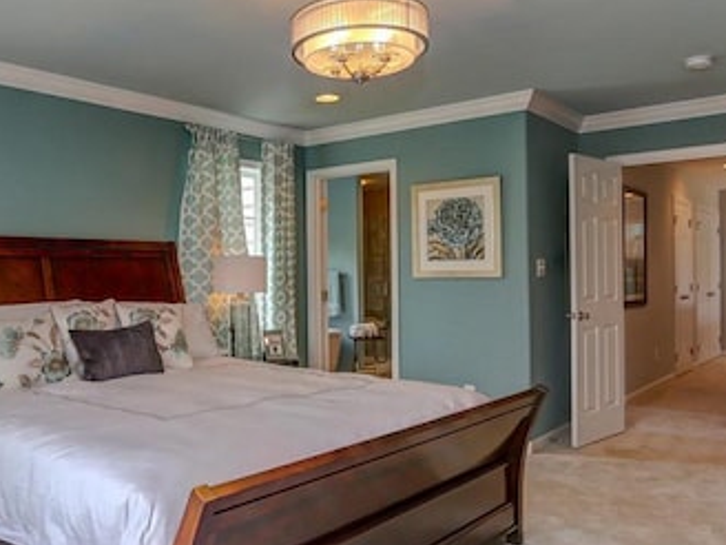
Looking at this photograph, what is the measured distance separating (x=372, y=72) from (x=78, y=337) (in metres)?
1.99

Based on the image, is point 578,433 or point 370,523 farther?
point 578,433

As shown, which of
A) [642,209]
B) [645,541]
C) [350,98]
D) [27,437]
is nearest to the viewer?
[27,437]

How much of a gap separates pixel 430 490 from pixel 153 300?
2.55 m

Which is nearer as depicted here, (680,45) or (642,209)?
(680,45)

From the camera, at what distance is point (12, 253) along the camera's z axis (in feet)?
12.7

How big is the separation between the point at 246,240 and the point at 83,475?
362cm

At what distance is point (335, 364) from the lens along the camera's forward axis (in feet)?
23.3

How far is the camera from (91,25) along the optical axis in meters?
3.30

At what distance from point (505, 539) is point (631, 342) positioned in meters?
4.60

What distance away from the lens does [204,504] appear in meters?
1.62

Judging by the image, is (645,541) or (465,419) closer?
(465,419)

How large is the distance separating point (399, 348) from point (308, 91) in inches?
85.1

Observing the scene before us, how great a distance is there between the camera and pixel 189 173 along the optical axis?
4.98 meters

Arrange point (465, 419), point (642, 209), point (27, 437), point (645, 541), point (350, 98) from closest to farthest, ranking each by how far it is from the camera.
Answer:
point (27, 437)
point (465, 419)
point (645, 541)
point (350, 98)
point (642, 209)

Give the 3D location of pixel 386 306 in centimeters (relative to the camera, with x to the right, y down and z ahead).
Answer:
(26, 44, 904)

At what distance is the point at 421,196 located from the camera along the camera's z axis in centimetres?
547

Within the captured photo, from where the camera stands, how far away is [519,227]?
201 inches

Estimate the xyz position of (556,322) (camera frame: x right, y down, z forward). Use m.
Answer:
(1.41, 0.38, 5.48)

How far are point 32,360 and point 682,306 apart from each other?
26.3 ft

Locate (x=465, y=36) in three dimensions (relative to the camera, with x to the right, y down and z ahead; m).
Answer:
(0.51, -1.22, 3.74)

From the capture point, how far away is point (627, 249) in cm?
729

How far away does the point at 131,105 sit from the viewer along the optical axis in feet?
15.1
